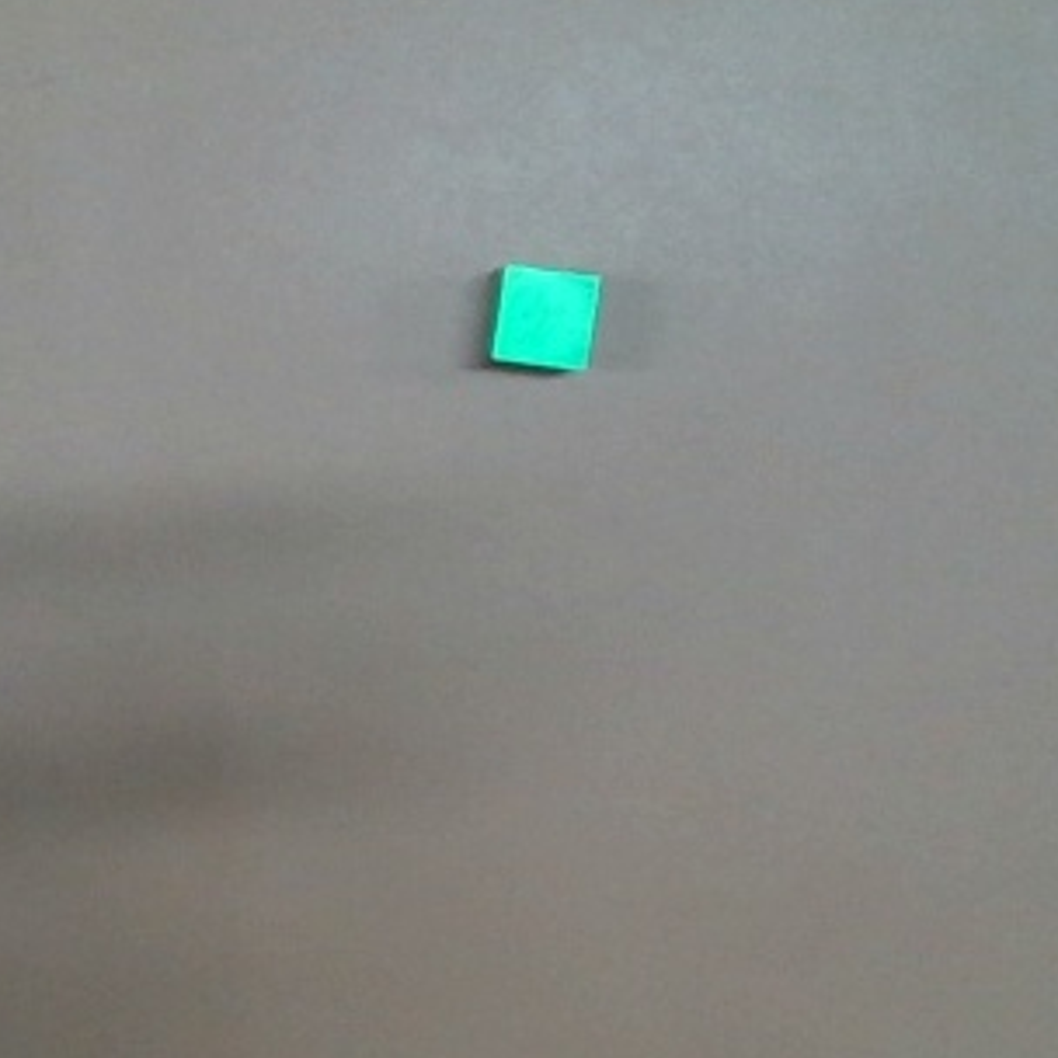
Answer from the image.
[INFO] the green cube breadth: 3.8 cm
[INFO] viewer distance to the green cube: 49.8 cm
